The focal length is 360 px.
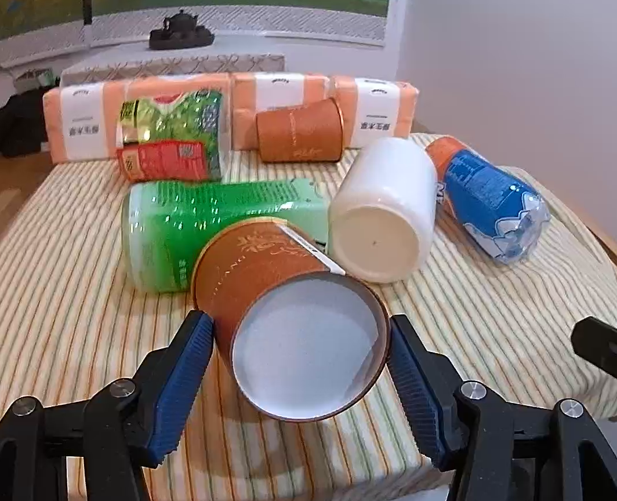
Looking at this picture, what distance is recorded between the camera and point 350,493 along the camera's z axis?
0.458 ft

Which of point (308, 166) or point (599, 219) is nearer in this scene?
point (308, 166)

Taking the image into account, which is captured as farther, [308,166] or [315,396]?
[308,166]

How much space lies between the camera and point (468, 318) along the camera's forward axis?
8.64 inches

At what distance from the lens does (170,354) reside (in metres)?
0.092

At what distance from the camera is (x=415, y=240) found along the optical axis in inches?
7.96

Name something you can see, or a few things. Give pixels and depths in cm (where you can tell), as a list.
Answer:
- blue-labelled bottle (488,198): 25.1 cm
- green bottle (216,223)
- white cup (383,216): 20.0 cm
- orange paper cup (285,310): 10.5 cm

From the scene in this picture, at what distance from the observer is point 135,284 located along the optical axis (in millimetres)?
183

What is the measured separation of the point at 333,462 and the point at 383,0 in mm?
1877

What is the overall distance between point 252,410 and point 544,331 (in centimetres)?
20.4

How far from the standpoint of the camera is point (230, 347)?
10.2cm

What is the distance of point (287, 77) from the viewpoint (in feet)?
1.180

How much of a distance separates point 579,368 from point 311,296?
0.213 metres

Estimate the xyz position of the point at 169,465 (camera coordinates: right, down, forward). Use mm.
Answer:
(-61, 98, 130)

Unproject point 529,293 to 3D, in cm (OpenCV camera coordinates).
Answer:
(17.3, 3.6, 23.9)

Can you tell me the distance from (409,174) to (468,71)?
1.231m

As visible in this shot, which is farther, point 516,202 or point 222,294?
point 516,202

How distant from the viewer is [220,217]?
18.5 centimetres
